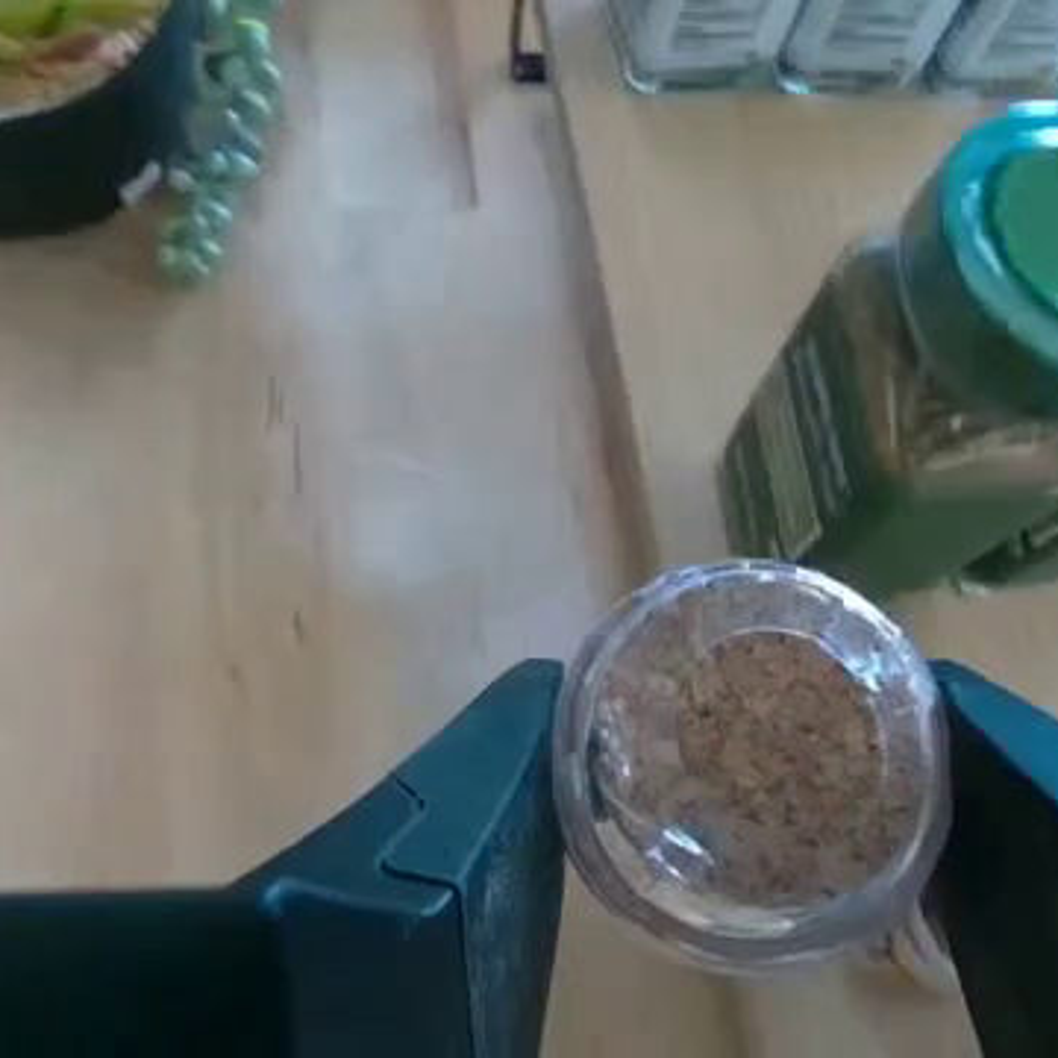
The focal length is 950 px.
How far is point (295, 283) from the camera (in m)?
0.264
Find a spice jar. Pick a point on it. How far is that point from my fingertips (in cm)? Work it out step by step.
Where the fingertips would meet: at (740, 694), depth: about 10.9 cm
Spice jar: at (753, 792), depth: about 8.4 cm
Ahead = object depth - fingertip depth = 8.4 - 10.9 = -2.5 cm
Right of the fingertips: about -0.1 cm
Down from the fingertips: about 0.4 cm
Straight-line distance = sqrt(ahead^2 + right^2 + down^2) = sqrt((-2.5)^2 + (-0.1)^2 + 0.4^2) = 2.5 cm
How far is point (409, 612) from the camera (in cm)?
23.9
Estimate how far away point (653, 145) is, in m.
0.248
